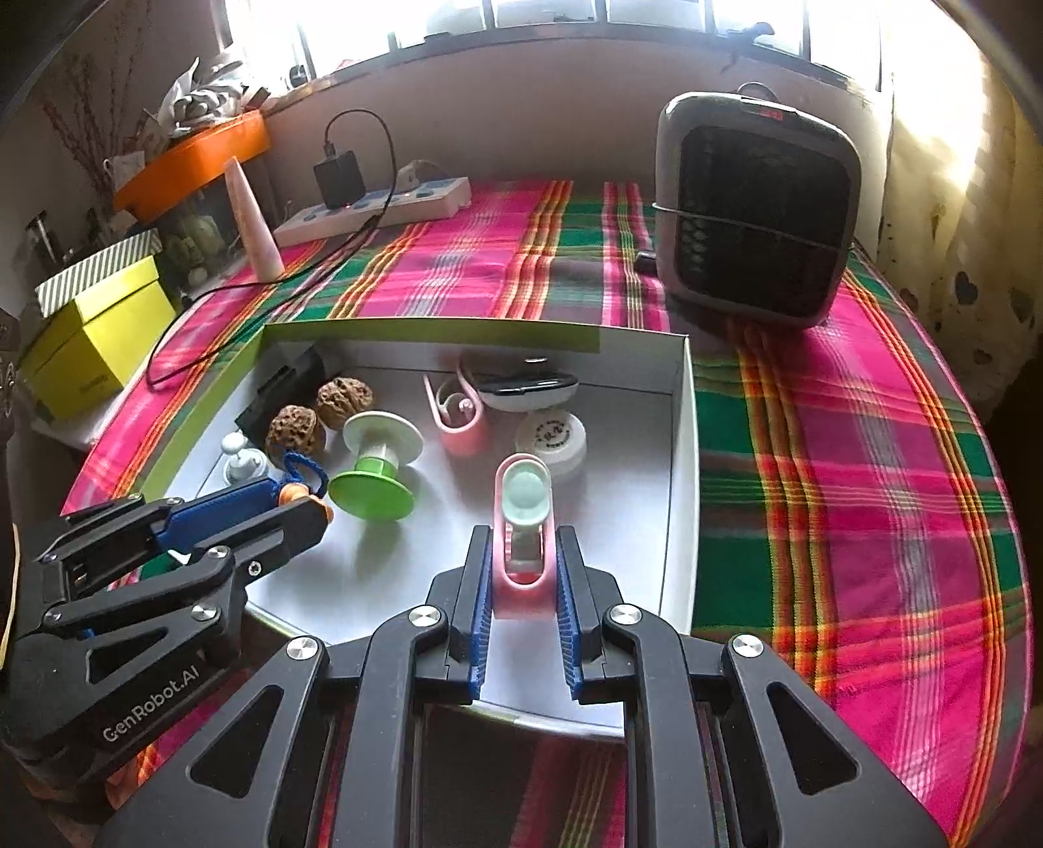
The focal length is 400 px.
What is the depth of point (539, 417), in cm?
15.5
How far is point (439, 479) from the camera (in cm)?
16.5
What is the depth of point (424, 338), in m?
0.189
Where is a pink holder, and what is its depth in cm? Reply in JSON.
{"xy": [461, 428], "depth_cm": 15.7}
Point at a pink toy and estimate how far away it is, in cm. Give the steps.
Position in the image: (523, 511)
Edge pixels: (493, 536), (554, 536)
Span in the image = 554 - 493 = 61 px
Actual span ~ 1.7 cm
Distance = focal length * actual span / span in the image = 400 * 1.7 / 61 = 11.1 cm
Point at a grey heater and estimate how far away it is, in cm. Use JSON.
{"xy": [758, 184], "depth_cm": 14.3}
